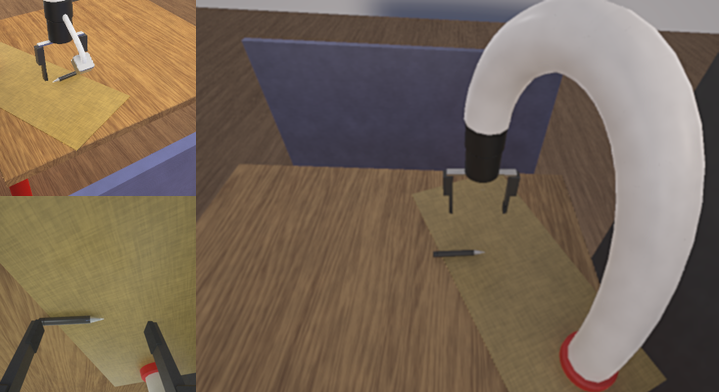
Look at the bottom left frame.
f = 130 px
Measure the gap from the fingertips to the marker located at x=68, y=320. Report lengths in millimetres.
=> Approx. 91 millimetres
